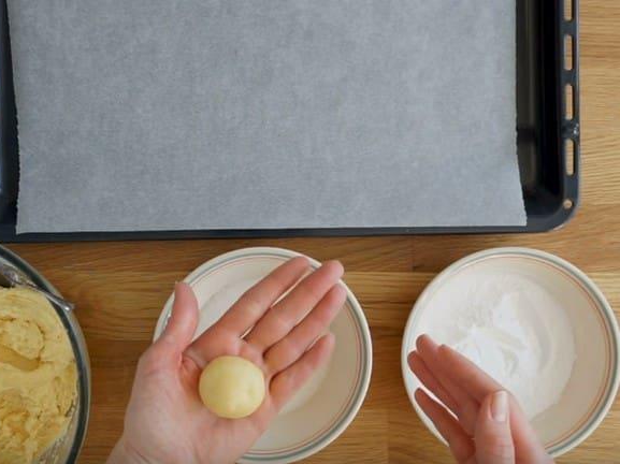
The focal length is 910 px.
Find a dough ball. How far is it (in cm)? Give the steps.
Position in the image: (232, 387)
Endpoints: (200, 379), (264, 393)
Apparent size = √((264 − 200)² + (393 − 379)²) = 66 px
True size ≈ 3.4 cm
Distance from the camera = focal length × true size ÷ apparent size = 910 × 3.4 ÷ 66 = 46.9 cm
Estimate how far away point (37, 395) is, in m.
0.515
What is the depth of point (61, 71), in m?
0.554
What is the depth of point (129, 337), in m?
0.559
